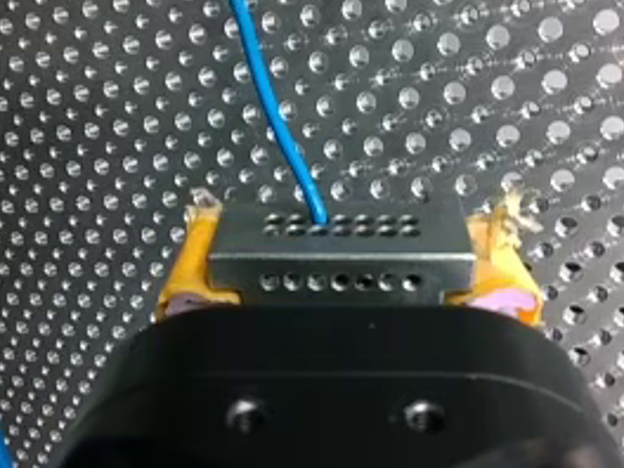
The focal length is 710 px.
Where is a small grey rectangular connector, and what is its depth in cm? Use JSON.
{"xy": [391, 256], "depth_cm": 11.4}
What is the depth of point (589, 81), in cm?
27.4
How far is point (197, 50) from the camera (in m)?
0.340
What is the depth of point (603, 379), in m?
0.311
